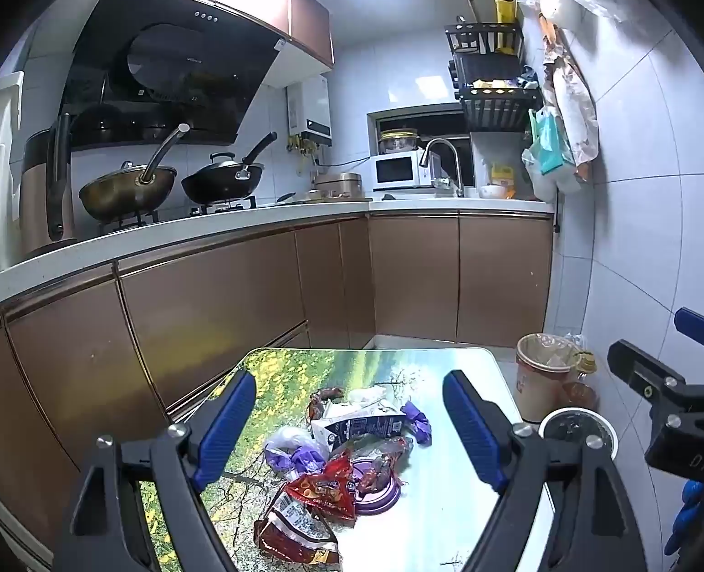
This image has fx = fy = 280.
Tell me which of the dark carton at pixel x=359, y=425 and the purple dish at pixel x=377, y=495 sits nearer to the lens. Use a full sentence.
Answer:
In the comparison between the dark carton at pixel x=359, y=425 and the purple dish at pixel x=377, y=495, the closer to the camera is the purple dish.
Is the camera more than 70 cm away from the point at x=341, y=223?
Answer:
Yes.
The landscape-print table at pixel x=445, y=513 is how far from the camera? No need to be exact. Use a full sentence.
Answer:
Measured from the camera, the landscape-print table at pixel x=445, y=513 is 23 cm away.
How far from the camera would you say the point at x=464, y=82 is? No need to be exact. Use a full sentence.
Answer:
The distance from the camera to the point at x=464, y=82 is 103 cm.
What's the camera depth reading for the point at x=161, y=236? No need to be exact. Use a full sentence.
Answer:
The distance between the lens and the point at x=161, y=236 is 46 cm.
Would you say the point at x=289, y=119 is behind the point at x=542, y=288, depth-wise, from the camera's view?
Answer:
Yes.
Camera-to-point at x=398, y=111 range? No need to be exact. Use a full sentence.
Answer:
From the viewpoint of this photo, the point at x=398, y=111 is 172 cm away.
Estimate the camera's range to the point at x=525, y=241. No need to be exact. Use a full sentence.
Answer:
In this image, the depth of the point at x=525, y=241 is roughly 108 cm.
